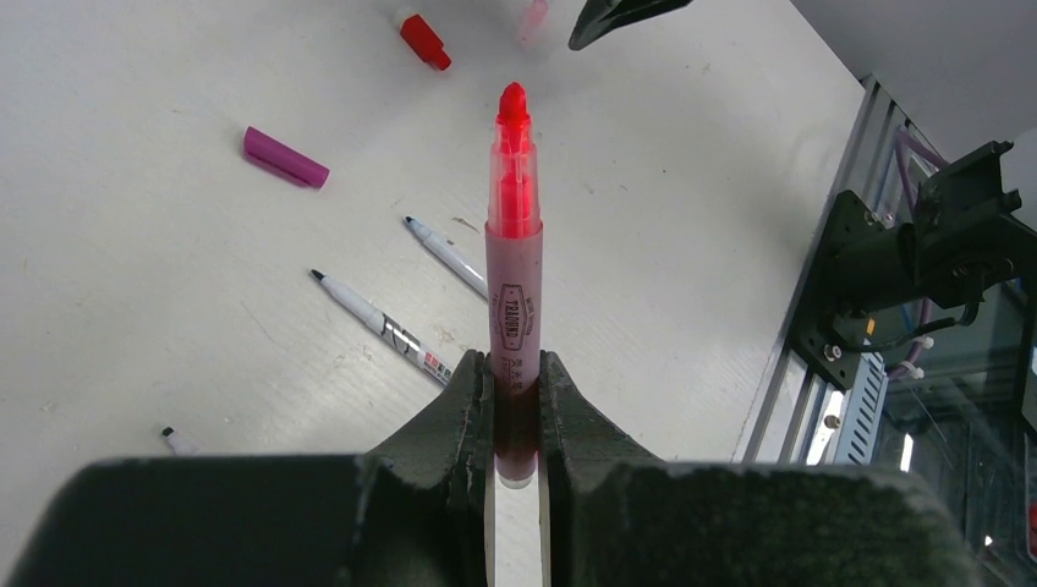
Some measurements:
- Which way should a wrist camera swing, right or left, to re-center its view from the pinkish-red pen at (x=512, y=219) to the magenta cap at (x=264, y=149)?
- Left
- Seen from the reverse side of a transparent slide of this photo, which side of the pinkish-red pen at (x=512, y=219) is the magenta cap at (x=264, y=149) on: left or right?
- Right
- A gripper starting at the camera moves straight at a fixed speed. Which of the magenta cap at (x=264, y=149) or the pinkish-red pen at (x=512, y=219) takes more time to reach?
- The magenta cap
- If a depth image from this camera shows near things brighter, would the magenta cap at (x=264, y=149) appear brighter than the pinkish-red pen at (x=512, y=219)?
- No
